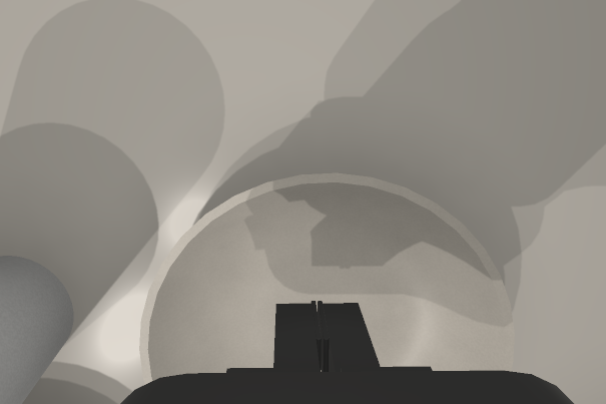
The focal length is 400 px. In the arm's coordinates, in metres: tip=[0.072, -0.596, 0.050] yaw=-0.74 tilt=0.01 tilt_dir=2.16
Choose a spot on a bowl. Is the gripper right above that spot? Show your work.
Bowl: at (327, 258)
Where the gripper would land: (312, 287)
Offset right in the image ≈ 0.005 m
Offset up in the image ≈ 0.013 m
Image right, in the arm's axes = (cos(yaw), sin(yaw)) = (cos(-0.74), sin(-0.74)) = (0.738, -0.674)
Image up, in the arm's axes = (-sin(yaw), cos(yaw)) = (0.674, 0.738)
Move = offset right × image right + offset up × image up = 0.005 × (0.738, -0.674) + 0.013 × (0.674, 0.738) = (0.012, 0.006) m
Target = tip + move = (0.072, -0.596) + (0.012, 0.006) = (0.084, -0.590) m
Distance to move = √(0.012² + 0.006²) = 0.013 m
Lined up (within 0.02 m)? 0.013 < 0.02, so yes
